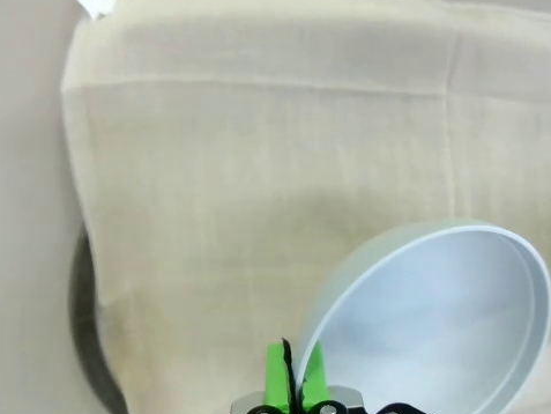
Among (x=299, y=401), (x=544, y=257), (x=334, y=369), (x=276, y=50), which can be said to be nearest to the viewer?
(x=299, y=401)

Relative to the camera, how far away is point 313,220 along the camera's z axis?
21.7 centimetres

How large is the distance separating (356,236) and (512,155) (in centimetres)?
12.0

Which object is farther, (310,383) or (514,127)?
(514,127)

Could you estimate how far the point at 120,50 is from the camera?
0.185 m

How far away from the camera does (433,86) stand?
22.0 cm

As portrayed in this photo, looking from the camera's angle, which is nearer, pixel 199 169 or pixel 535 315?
pixel 535 315

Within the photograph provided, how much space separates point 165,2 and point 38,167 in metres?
0.103

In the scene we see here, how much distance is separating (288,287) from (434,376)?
88 mm

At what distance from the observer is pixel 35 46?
176 millimetres

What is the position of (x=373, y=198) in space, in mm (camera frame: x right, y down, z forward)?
(53, -5, 222)

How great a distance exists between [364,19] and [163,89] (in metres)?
0.113

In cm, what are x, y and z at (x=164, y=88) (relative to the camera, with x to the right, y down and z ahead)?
(-5.3, -5.7, 19.0)

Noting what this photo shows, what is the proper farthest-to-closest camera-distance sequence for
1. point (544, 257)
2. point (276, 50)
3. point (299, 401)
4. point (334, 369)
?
point (544, 257) → point (276, 50) → point (334, 369) → point (299, 401)

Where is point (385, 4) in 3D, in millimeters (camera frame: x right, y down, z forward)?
(63, -117, 217)

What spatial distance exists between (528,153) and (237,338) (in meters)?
0.217

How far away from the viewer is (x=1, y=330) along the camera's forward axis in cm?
18.6

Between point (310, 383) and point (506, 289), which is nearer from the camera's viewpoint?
point (310, 383)

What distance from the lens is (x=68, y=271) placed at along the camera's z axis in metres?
0.193

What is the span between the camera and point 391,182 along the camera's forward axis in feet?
0.729

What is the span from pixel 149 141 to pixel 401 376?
15.7 centimetres

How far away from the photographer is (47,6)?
17.5 centimetres

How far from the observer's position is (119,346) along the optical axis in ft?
0.663
